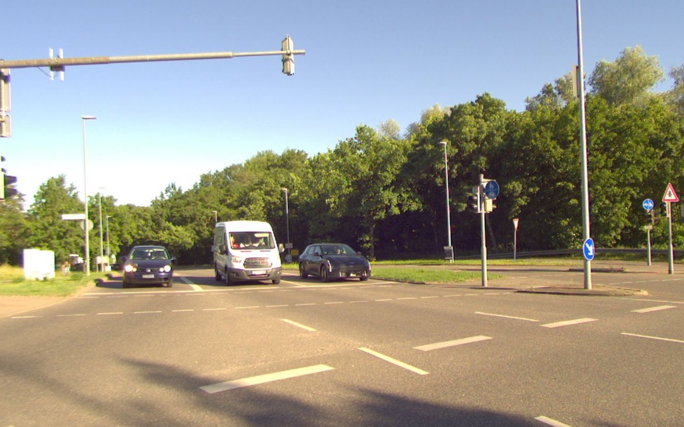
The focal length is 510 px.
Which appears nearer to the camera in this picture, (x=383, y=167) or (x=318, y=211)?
(x=383, y=167)

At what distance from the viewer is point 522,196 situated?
122ft

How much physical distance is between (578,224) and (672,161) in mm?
7354

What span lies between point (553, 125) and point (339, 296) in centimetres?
3015

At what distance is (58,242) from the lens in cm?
6712

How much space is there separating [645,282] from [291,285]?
36.7 feet

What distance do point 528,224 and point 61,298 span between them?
110 ft

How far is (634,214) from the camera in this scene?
131 feet

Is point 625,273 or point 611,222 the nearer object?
point 625,273

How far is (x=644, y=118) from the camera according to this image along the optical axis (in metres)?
41.5

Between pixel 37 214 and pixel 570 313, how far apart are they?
73.7 m

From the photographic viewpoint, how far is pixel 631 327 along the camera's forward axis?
8.24 m

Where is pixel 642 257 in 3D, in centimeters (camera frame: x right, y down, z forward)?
(1905, 267, 3192)

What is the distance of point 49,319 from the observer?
9.17 m

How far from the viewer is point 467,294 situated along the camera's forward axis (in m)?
13.4

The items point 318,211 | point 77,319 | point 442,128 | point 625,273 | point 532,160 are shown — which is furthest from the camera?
point 318,211

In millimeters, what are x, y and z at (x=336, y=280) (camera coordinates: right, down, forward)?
(-182, 2494, 19583)

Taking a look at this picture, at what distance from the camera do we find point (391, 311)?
10.1 meters

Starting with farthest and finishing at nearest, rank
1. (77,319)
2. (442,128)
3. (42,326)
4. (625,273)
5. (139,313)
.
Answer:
(442,128) → (625,273) → (139,313) → (77,319) → (42,326)

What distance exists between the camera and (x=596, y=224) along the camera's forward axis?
118 feet

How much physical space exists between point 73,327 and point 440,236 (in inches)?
1781

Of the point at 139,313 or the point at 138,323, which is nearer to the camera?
the point at 138,323

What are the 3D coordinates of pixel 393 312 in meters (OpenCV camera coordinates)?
(1.04, 1.89, 10.05)
